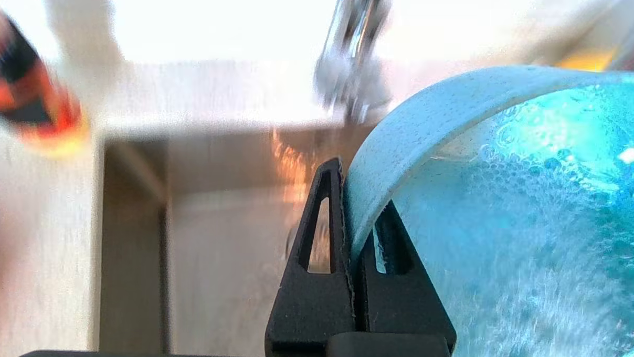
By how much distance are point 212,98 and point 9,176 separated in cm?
19.8

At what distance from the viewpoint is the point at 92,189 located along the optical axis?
1.018ft

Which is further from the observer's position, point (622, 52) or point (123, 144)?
point (622, 52)

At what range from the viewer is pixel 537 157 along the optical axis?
137mm

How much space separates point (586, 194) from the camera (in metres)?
0.132

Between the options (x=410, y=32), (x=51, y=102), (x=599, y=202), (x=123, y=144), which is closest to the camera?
(x=599, y=202)

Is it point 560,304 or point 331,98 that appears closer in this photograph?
point 560,304

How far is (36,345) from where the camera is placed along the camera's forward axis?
260 mm

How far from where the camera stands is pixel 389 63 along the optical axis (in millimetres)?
441

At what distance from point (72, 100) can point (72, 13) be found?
99mm

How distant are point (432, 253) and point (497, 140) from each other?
0.054 m

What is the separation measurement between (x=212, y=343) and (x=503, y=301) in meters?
0.431

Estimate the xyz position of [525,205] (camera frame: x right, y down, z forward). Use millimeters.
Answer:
(88, 12, 144)

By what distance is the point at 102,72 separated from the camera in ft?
1.142

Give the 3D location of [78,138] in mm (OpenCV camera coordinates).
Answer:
(-223, -38, 312)

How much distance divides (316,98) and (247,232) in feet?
0.807

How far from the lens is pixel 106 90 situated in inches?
13.50

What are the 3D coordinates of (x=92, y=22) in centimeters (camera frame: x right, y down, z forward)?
(-22.1, -15.3, 33.0)

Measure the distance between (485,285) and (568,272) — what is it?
3.1 centimetres

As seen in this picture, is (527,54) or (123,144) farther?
(527,54)

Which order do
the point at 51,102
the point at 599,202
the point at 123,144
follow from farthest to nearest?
the point at 123,144
the point at 51,102
the point at 599,202

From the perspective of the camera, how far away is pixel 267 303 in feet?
1.639

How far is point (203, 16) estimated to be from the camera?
0.352m
